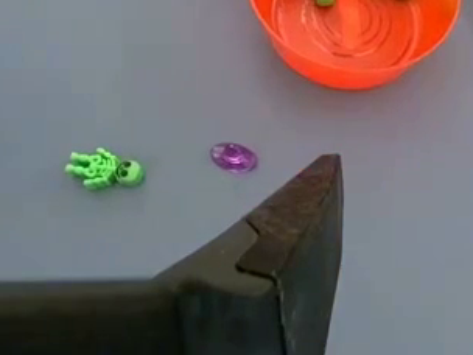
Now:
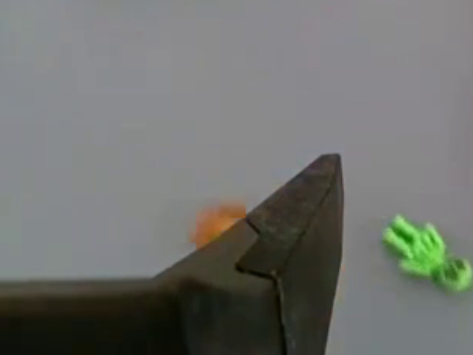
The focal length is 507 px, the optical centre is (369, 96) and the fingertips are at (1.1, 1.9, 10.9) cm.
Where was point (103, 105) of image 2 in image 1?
out of view
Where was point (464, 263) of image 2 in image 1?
[130, 162]
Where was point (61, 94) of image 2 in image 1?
out of view
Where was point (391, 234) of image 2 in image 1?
[71, 166]
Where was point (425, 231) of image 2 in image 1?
[97, 153]
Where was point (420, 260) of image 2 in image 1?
[98, 174]
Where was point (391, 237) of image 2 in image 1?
[71, 168]
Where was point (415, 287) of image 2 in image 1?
[102, 195]
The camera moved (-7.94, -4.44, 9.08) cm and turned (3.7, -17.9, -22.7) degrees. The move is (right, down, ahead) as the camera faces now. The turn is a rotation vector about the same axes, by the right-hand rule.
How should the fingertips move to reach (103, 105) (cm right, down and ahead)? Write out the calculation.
Same point in image 1: out of view, so can't triangulate
Depth by eye ≈ 21.3 cm
Right of the camera = (x − centre x) × depth / focal length = (103 − 369) × 21.3 / 507 = -11.2 cm
Down from the camera = (y − centre y) × depth / focal length = (105 − 96) × 21.3 / 507 = 0.4 cm
From the fingertips = (right, down, depth) − fingertips = (-11.2, 0.4, 21.3) − (1.1, 1.9, 10.9) = (-12.3, -1.5, 10.4) cm
Between the fingers? no
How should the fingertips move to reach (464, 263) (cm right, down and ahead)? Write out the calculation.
Same point in image 1: (130, 162)
Lens distortion: small
Without the rotation = (130, 162) rotated by (-3.7, 17.9, 22.7) degrees = (287, 127)
Shift in x = 287 − 464 = -177 px
Pixels from centre = 287 − 369 = -82 px
Depth = (focal length × move right − pixels from centre × move ahead) / shift = (507 × (-7.94) − (-82) × 9.08) / (-177) = (-4025.58 − (-744.56)) / (-177) = -3281.02 / (-177) = 18.5 cm
Right of the camera = (x − centre x) × depth / focal length = (464 − 369) × 18.5 / 507 = 3.5 cm
Down from the camera = (y − centre y) × depth / focal length = (263 − 96) × 18.5 / 507 = 6.1 cm
From the fingertips = (right, down, depth) − fingertips = (3.5, 6.1, 18.5) − (1.1, 1.9, 10.9) = (2.4, 4.2, 7.6) cm
Between the fingers? no
